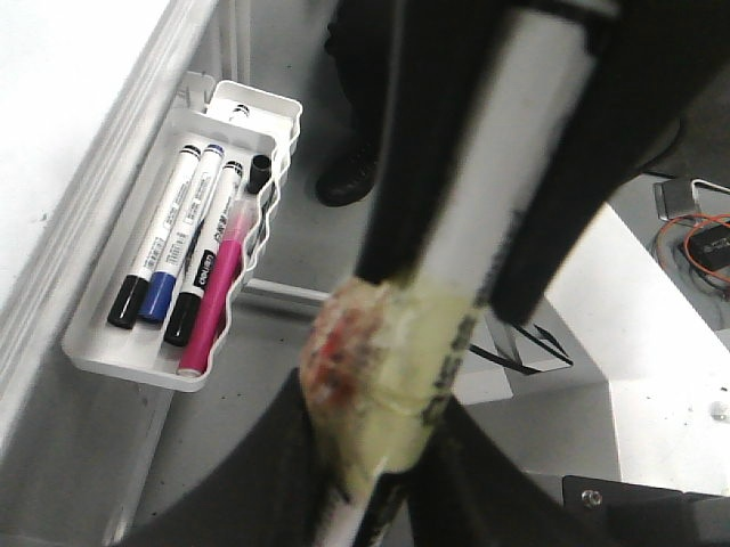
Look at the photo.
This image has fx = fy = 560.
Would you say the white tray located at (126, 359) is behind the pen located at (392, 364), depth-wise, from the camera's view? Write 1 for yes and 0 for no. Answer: 1
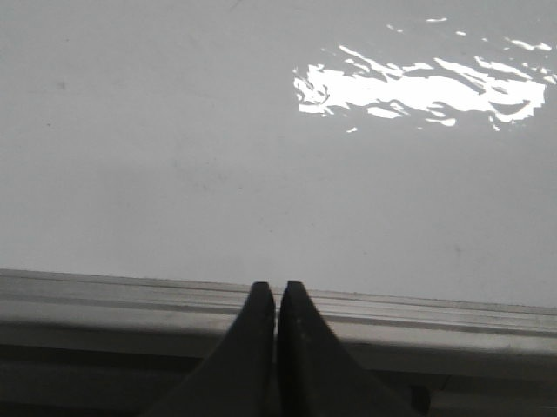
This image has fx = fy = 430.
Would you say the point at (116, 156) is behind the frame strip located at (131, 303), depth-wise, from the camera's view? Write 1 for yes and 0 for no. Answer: 1
